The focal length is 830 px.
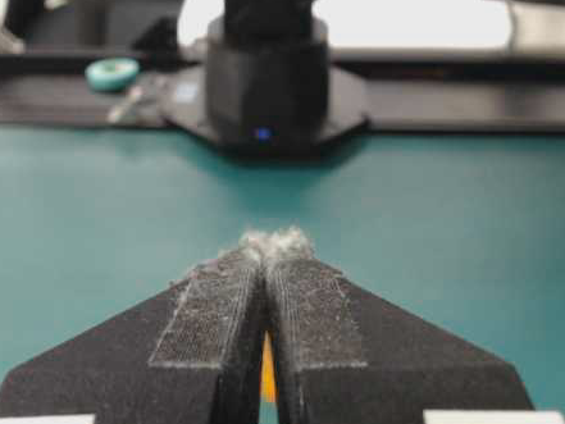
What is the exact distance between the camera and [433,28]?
3.585ft

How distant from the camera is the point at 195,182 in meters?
0.750

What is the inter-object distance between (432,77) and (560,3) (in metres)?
0.383

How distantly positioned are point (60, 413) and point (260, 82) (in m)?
0.677

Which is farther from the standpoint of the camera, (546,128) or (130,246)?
(546,128)

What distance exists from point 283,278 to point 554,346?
48.5 cm

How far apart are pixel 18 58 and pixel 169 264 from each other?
1.411 ft

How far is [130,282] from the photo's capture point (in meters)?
0.620

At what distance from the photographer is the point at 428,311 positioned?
0.596 metres

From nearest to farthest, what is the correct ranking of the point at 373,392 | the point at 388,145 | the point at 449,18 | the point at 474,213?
the point at 373,392 → the point at 474,213 → the point at 388,145 → the point at 449,18

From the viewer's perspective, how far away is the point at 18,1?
4.836ft

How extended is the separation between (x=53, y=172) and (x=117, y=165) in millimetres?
58

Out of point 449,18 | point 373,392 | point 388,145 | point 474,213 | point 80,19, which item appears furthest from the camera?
point 80,19

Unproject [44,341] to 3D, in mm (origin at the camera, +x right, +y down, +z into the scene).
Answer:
(-162, 88, 561)

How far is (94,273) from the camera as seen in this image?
628 millimetres

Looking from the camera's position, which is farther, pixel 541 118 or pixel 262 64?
pixel 541 118

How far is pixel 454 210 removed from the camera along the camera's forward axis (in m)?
0.719

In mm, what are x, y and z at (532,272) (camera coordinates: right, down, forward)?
(193, 47, 644)

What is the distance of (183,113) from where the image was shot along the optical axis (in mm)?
801

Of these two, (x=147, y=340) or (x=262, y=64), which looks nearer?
(x=147, y=340)

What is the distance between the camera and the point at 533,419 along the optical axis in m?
0.078

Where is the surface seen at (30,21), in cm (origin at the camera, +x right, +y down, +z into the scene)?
(-44.9, -34.0, 148.6)

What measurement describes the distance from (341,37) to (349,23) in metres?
0.072
